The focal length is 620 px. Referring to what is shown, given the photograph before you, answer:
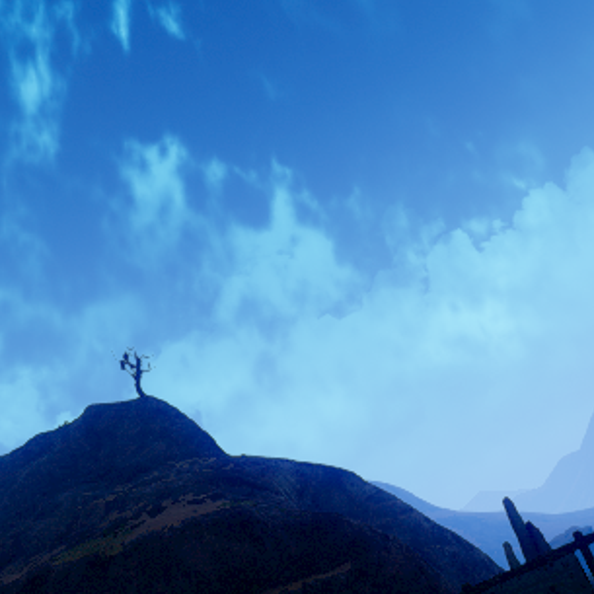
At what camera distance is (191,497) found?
2758cm

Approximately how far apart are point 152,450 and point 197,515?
62.5 ft

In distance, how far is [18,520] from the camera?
117ft

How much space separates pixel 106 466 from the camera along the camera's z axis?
1521 inches

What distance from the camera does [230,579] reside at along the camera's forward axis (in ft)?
60.2

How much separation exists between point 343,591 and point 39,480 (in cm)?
2708

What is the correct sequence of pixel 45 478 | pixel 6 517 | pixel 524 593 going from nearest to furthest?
pixel 524 593 → pixel 6 517 → pixel 45 478

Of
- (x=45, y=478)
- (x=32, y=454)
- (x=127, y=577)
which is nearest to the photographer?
(x=127, y=577)

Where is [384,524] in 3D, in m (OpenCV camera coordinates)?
(5.32, 12.94, 37.65)

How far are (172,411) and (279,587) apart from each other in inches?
1098

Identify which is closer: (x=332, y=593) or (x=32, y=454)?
(x=332, y=593)

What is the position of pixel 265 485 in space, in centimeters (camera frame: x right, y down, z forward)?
(-125, 861, 3068)

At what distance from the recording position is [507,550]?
19.8 m

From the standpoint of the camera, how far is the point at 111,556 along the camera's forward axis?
64.3 feet

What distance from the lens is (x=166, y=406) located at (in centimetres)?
4481

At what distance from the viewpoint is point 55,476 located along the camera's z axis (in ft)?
129

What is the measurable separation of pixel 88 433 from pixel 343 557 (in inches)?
1116

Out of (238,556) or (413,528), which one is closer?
(238,556)

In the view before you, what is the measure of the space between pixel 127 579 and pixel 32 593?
3.16 m

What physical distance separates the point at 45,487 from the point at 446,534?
2314cm

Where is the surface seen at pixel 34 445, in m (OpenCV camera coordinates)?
(-17.47, 9.63, 45.52)

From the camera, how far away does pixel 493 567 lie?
3615 cm

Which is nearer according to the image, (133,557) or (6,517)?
(133,557)
